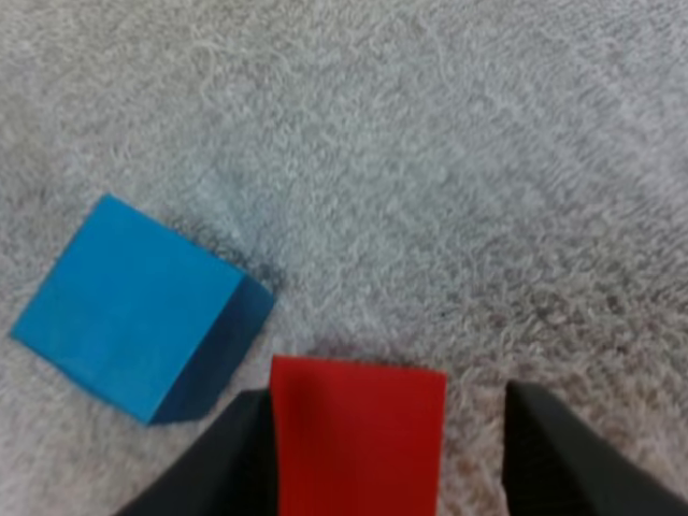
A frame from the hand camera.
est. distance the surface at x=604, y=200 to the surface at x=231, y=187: 10.3 centimetres.
